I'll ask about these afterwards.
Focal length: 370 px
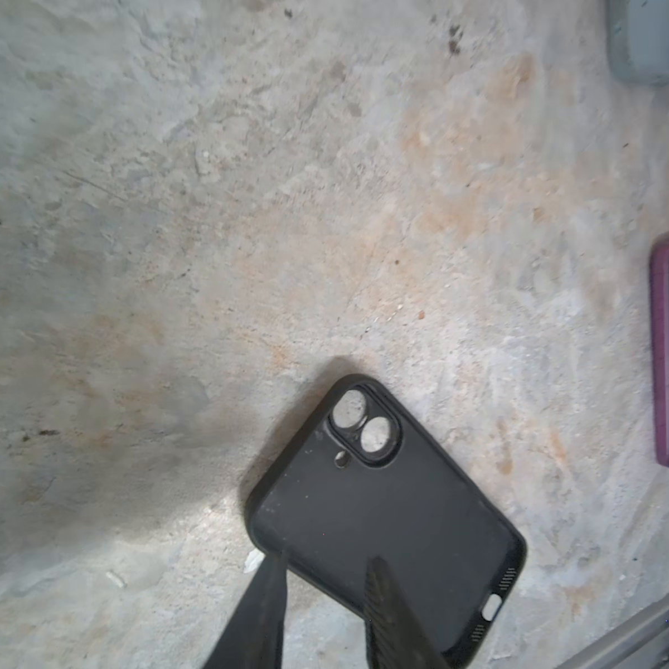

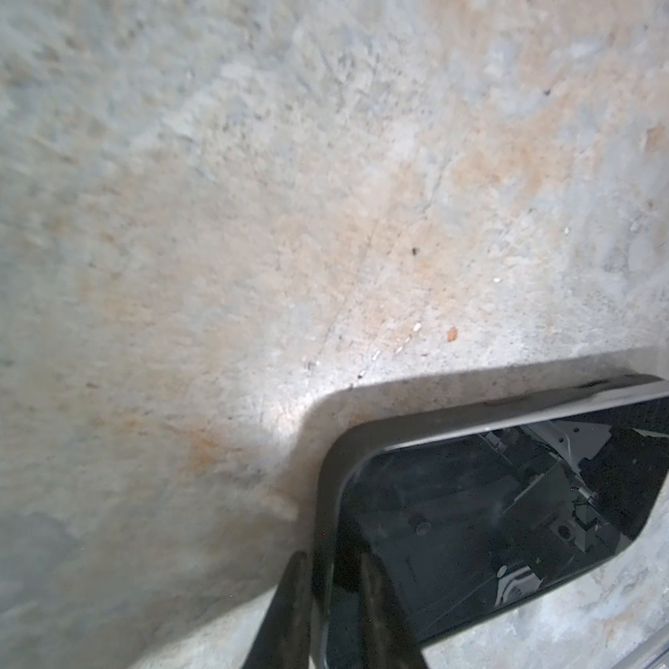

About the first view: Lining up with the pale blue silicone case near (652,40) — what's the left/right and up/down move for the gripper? Right 19.1 centimetres, then up 14.3 centimetres
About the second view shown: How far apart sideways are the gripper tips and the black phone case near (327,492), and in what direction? Right 0.1 centimetres
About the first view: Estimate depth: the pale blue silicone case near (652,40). Approx. 21.5 centimetres
